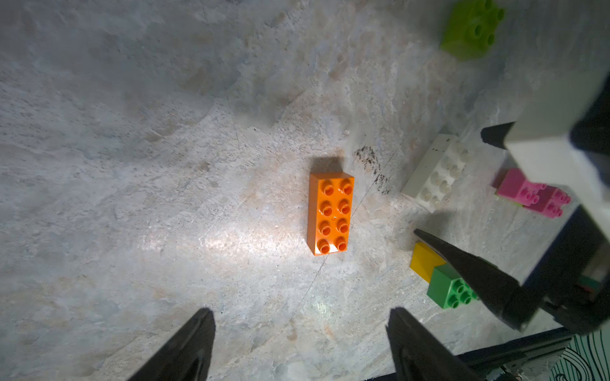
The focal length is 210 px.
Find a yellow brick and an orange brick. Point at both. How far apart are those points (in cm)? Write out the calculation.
Yellow brick: pixel (426, 259), depth ≈ 23.1 cm
Orange brick: pixel (331, 187), depth ≈ 16.4 cm
Gap across the image ≈ 13.3 cm
Depth gap = 23.1 - 16.4 = 6.7 cm
Distance = sqrt(gap across the image^2 + depth gap^2) = sqrt(13.3^2 + 6.7^2) = 14.9 cm
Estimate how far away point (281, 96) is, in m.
0.154
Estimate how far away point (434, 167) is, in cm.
20.3
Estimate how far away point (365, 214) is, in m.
0.212
